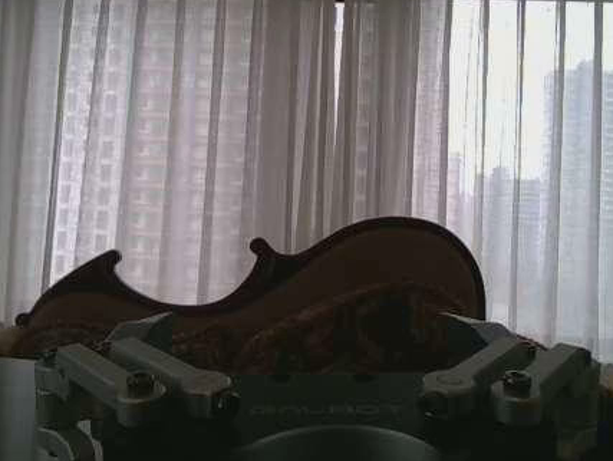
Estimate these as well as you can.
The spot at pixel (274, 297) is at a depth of 2.0 m.
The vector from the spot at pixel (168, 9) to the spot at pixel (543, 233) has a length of 2.1 m.
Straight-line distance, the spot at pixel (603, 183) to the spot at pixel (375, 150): 1.1 m.
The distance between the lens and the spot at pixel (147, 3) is 2.7 m.
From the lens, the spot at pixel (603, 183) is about 2.6 m away.
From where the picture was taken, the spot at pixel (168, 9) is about 2.7 m away.
